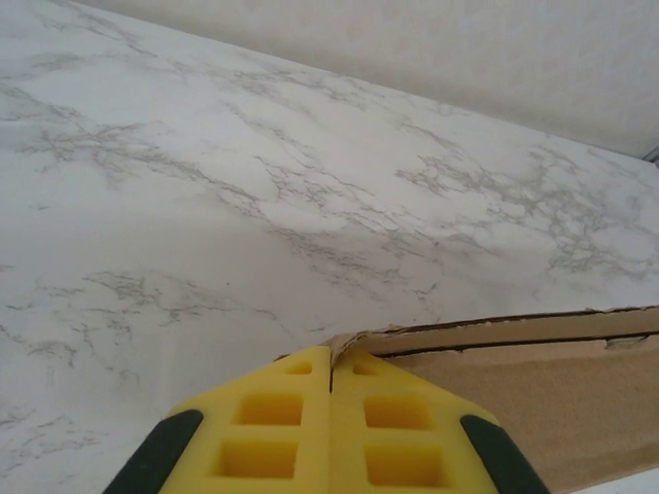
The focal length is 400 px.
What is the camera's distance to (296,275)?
12.90 inches

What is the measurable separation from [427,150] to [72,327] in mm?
408

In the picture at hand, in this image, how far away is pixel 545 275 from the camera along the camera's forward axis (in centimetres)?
43.5

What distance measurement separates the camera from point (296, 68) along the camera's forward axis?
19.56 inches

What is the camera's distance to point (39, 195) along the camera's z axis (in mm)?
292

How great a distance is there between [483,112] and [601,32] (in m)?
0.171

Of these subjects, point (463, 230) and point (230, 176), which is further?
point (463, 230)

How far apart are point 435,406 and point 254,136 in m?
0.376

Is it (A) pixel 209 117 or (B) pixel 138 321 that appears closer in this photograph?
(B) pixel 138 321

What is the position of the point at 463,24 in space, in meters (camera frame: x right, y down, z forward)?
(0.169, -0.276, 0.499)

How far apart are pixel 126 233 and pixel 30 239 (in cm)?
5.9

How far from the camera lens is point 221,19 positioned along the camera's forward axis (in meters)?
0.468

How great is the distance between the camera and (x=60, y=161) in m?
0.314

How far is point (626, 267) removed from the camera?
497 mm

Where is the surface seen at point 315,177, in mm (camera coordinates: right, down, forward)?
(-12, -67, 400)

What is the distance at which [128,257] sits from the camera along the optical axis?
0.946ft

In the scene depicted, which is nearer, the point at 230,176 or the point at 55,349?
the point at 55,349
